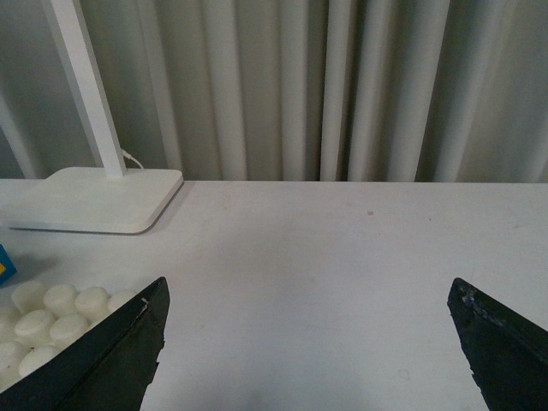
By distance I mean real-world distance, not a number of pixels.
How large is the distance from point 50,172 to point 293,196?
1.481 feet

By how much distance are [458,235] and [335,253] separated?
0.524 feet

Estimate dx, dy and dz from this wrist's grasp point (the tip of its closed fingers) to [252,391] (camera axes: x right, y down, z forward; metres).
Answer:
(-0.024, 0.111, 0.147)

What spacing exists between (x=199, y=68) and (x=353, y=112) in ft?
0.790

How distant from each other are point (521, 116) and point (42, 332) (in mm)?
655

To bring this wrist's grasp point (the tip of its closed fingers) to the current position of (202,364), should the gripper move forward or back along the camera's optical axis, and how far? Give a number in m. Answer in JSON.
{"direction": "forward", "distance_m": 0.167}

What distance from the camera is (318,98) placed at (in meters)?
0.517

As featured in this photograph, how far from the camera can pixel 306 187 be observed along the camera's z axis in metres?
0.535

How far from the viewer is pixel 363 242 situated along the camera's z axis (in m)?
0.404

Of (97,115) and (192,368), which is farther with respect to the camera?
(97,115)

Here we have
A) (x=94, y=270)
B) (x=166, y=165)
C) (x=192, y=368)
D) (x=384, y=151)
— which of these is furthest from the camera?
(x=166, y=165)

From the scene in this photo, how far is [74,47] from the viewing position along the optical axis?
1.416ft

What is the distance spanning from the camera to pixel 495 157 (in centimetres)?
54.6

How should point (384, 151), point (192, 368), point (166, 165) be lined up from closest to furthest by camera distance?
point (192, 368) < point (384, 151) < point (166, 165)

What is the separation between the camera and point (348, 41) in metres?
0.462

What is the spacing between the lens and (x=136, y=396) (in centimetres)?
8.2

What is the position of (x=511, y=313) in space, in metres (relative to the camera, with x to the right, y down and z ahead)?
(0.057, 0.025, 0.081)

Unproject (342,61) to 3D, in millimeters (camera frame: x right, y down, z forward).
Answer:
(93, -203, 464)

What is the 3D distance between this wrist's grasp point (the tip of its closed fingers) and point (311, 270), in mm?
268

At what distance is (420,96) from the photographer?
477 millimetres

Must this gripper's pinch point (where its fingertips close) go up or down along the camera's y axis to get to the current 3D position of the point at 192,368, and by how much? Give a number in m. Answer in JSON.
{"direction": "down", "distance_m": 0.102}

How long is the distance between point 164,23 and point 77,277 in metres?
0.362

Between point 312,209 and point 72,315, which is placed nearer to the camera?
point 72,315

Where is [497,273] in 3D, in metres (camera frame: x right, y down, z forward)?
(0.233, 0.067, 0.353)

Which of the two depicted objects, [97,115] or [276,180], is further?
[276,180]

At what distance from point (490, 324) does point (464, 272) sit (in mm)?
312

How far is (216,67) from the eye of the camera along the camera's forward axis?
0.495 m
